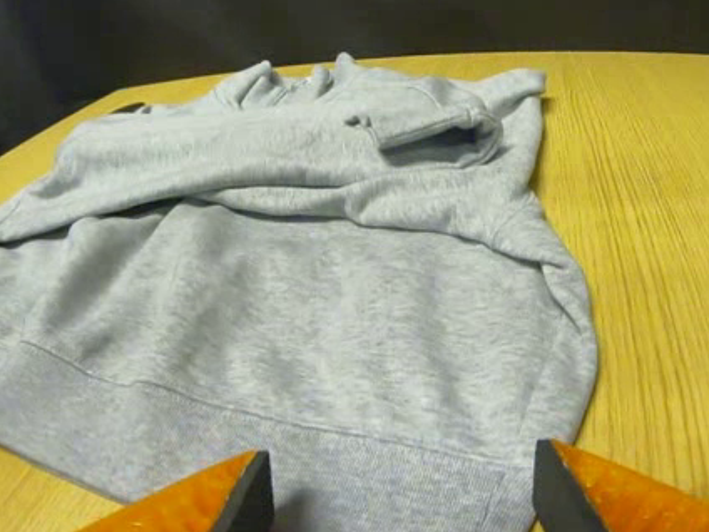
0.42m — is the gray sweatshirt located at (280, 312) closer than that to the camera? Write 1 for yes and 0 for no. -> 1
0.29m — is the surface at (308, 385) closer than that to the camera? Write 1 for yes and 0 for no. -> 1
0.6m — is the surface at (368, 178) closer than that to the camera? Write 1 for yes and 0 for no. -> 1
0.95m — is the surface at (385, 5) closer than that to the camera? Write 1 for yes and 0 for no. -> 1
